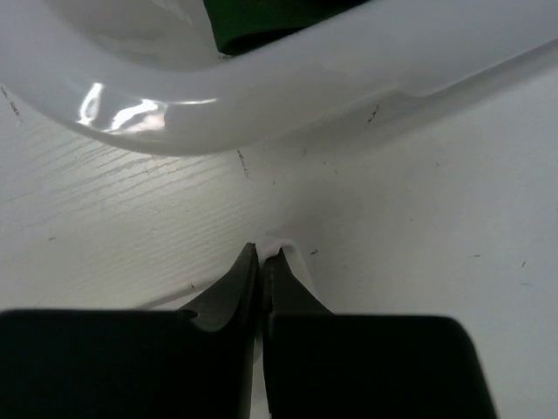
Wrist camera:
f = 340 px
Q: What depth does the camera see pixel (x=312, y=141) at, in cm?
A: around 15.9 centimeters
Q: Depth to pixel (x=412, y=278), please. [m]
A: around 0.175 meters
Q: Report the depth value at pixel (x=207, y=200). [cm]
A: around 16.0 centimeters
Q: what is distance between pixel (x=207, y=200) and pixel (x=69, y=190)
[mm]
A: around 63 millimeters
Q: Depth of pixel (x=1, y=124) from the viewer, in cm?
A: around 14.8 centimeters
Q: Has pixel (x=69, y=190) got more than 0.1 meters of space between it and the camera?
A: yes
